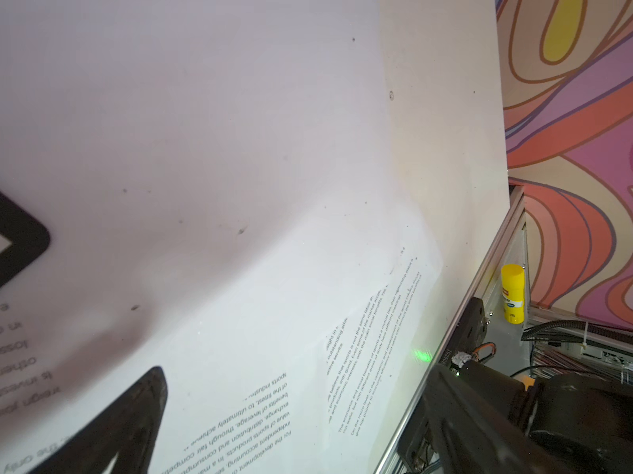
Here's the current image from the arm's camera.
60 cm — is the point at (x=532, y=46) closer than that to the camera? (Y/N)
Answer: Y.
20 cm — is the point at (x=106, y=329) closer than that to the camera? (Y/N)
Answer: Y.
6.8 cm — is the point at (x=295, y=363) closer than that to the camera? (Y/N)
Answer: N.
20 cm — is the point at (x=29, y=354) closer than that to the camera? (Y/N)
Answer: Y.
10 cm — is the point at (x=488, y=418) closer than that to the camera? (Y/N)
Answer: Y.
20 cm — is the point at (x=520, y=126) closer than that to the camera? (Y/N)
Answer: N.
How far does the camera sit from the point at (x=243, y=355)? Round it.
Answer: 14 cm.
